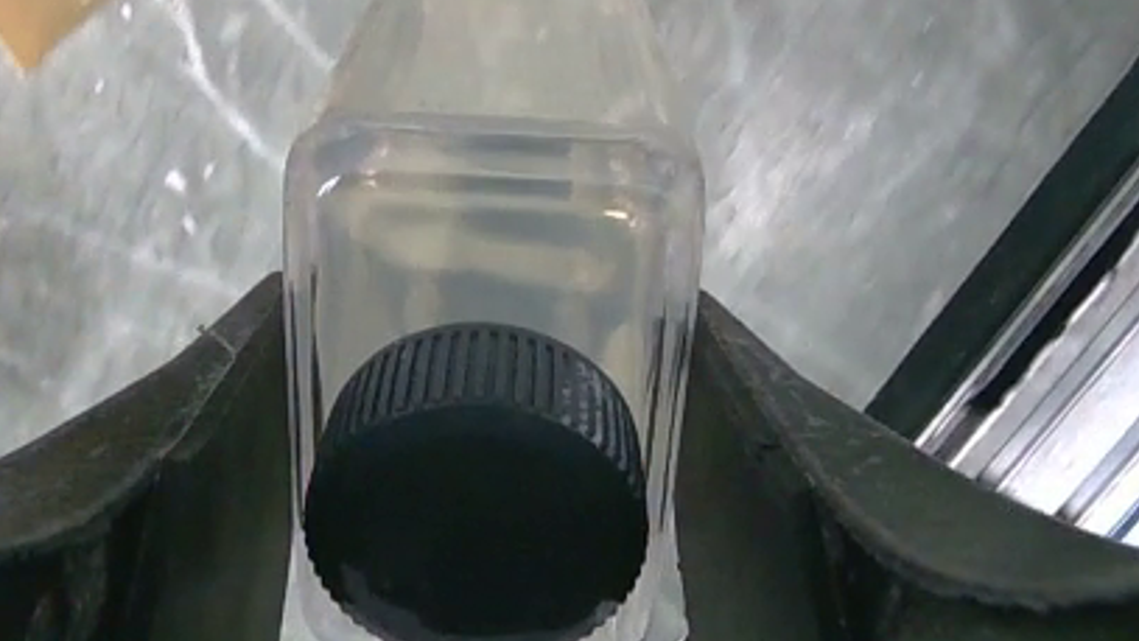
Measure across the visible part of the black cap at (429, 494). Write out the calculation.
Physical size ~ 3.2 cm
Endpoints: (309, 494), (642, 494)
Apparent size = 642 - 309 = 333 px
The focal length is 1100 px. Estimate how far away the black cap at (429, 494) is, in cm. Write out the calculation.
Depth = focal length * physical size / apparent size = 1100 * 3.2 / 333 = 10.6 cm
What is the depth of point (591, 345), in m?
0.12
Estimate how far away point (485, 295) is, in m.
0.12
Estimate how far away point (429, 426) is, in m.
0.10
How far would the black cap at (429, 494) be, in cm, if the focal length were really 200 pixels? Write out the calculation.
Depth = focal length * physical size / apparent size = 200 * 3.2 / 333 = 1.9 cm
